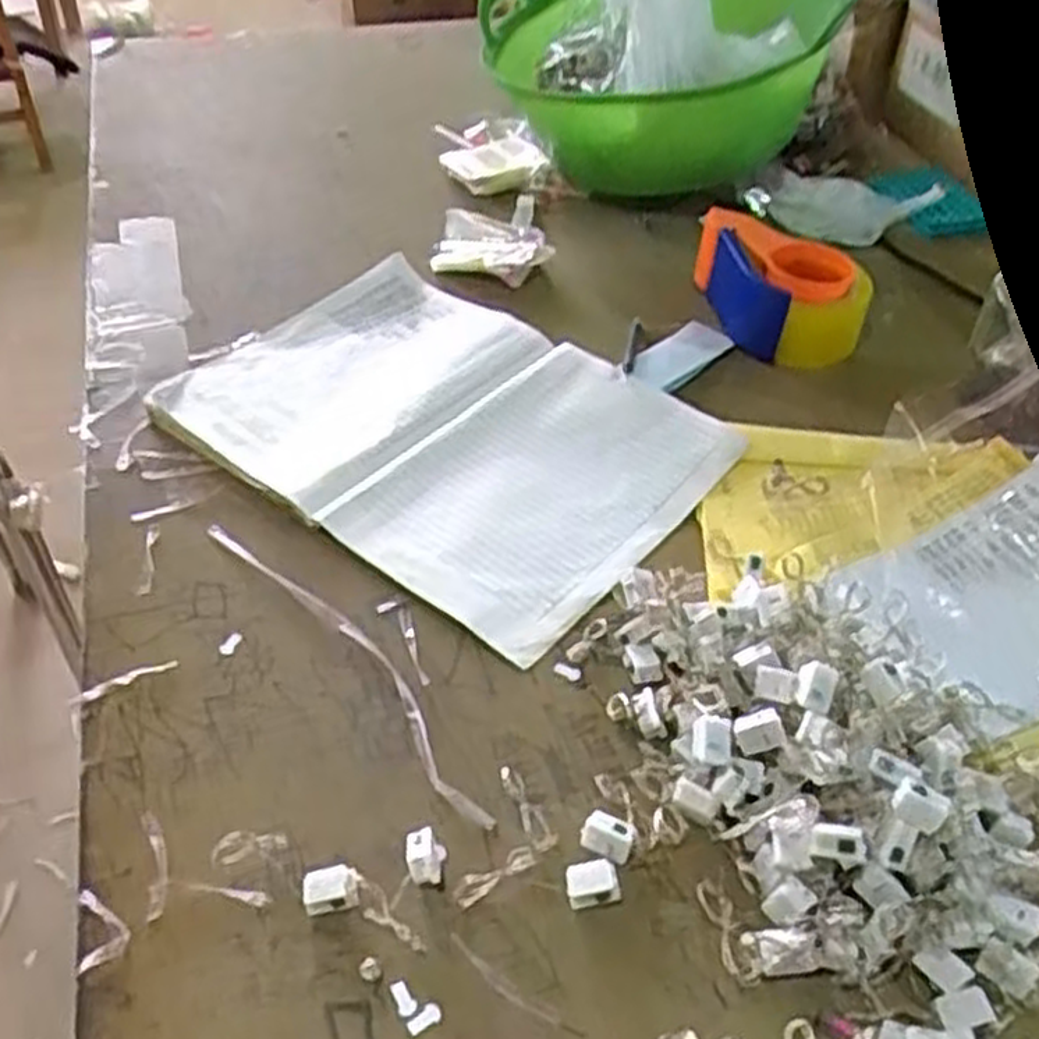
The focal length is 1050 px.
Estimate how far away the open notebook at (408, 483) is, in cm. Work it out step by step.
Opposite edges: (146, 401), (744, 446)
Real span ≈ 47.7 cm
Apparent span = √((744 - 146)² + (446 - 401)²) = 600 px
Distance from the camera = focal length · real span / apparent span = 1050 · 47.7 / 600 = 83.5 cm
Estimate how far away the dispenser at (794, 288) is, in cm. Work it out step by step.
Opposite edges: (695, 265), (863, 329)
Real span ≈ 16.5 cm
Apparent span = √((863 - 695)² + (329 - 265)²) = 180 px
Distance from the camera = focal length · real span / apparent span = 1050 · 16.5 / 180 = 96.2 cm
